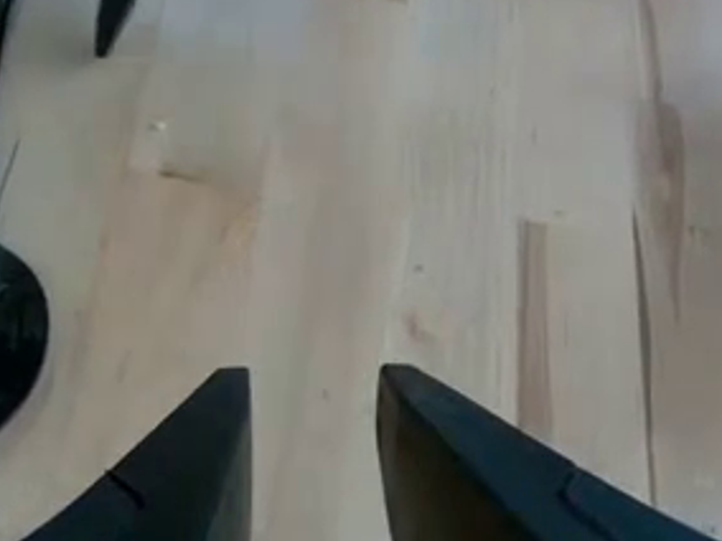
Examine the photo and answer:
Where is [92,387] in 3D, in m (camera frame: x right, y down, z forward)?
(-0.076, 0.033, 0.224)

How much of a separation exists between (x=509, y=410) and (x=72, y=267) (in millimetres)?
140

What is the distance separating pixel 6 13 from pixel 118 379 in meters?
0.130

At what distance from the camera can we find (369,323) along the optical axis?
0.259 metres

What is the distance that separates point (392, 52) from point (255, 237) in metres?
0.093

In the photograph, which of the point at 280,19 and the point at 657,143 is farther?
the point at 657,143

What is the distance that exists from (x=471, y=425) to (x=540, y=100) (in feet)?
0.802

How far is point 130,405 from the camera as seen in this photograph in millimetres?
226

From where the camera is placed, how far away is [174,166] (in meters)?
0.258

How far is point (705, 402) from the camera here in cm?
28.5

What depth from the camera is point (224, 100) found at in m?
0.274

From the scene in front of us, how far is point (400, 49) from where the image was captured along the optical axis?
0.998ft

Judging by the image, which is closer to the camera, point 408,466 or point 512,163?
point 408,466

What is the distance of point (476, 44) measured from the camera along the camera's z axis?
1.037ft

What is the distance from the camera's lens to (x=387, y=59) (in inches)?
11.84

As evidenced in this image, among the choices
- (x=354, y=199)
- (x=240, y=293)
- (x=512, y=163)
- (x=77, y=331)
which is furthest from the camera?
(x=512, y=163)

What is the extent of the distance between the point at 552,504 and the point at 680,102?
0.968 feet

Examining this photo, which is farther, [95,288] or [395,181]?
[395,181]

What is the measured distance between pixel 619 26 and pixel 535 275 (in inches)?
4.83

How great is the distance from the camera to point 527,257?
0.286m

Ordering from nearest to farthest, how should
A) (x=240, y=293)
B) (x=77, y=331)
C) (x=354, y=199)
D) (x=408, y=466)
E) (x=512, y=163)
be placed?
1. (x=408, y=466)
2. (x=77, y=331)
3. (x=240, y=293)
4. (x=354, y=199)
5. (x=512, y=163)

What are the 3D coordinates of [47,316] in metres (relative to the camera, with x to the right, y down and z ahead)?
(-0.087, 0.013, 0.218)

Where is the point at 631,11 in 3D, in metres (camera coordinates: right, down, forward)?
(0.107, -0.104, 0.348)
